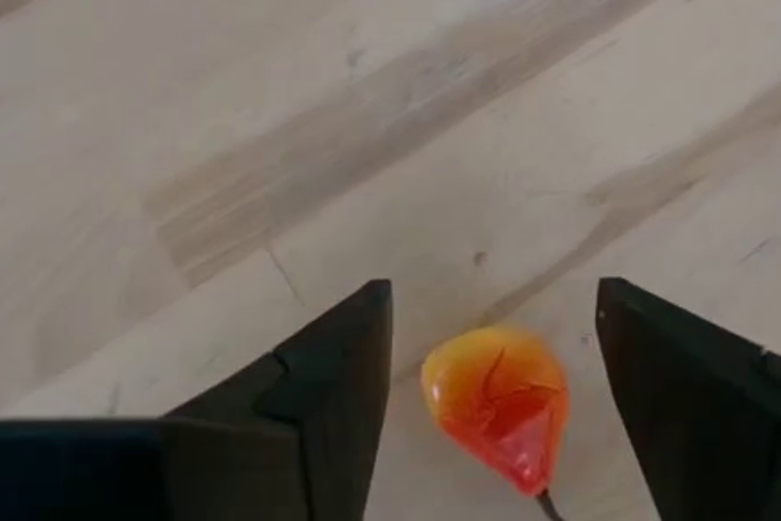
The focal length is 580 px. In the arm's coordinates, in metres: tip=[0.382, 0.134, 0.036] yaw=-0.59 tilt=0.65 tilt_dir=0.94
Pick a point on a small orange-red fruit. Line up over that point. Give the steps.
Small orange-red fruit: pixel (496, 400)
Where the gripper would land: (475, 317)
Error right in the image ≈ 0.002 m
Error up in the image ≈ -0.018 m
Image right, in the arm's axes = (cos(yaw), sin(yaw)) = (cos(-0.59), sin(-0.59)) = (0.831, -0.556)
Image up, in the arm's axes = (-sin(yaw), cos(yaw)) = (0.556, 0.831)
Move = error right · image right + error up · image up = 0.002 · (0.831, -0.556) + (-0.018) · (0.556, 0.831) = (-0.008, -0.016) m
Target = tip + move = (0.382, 0.134) + (-0.008, -0.016) = (0.374, 0.118) m
Length of the move = √((-0.008)² + (-0.016)²) = 0.018 m
Lined up before the move (within 0.02 m)? 0.018 < 0.02, so yes
